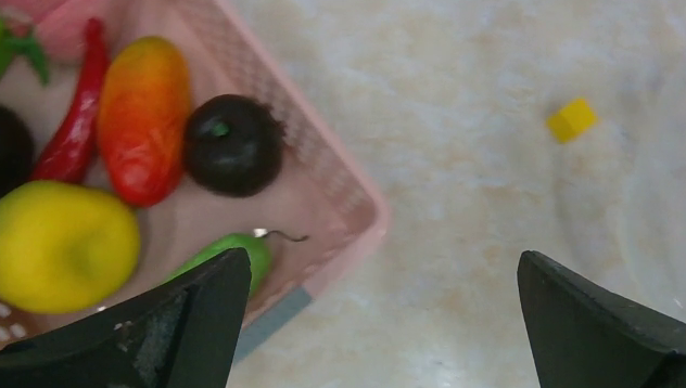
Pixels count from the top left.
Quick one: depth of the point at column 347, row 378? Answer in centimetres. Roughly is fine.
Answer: 32 cm
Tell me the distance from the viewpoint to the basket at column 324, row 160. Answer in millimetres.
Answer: 290 mm
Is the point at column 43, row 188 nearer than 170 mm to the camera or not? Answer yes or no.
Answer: No
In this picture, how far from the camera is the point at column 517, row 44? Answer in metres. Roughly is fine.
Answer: 0.39 m
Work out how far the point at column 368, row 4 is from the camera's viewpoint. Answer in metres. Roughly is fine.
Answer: 0.38 m
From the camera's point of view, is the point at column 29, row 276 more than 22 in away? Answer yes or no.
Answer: No
